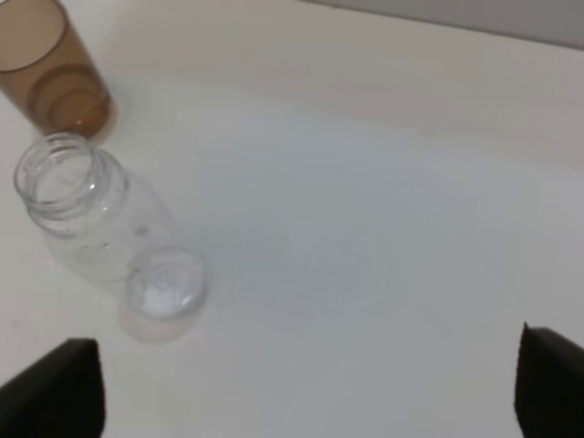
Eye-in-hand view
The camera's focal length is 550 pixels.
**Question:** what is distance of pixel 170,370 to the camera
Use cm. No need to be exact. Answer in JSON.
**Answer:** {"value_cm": 37}

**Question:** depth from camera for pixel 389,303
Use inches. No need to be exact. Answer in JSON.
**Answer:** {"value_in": 15}

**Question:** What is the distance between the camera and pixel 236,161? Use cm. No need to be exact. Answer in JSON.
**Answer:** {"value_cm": 44}

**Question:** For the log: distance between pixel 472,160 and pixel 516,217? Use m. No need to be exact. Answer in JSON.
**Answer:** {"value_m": 0.06}

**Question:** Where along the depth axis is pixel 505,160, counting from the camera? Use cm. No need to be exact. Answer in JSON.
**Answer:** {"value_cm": 43}

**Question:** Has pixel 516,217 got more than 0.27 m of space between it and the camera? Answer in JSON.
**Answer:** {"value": true}

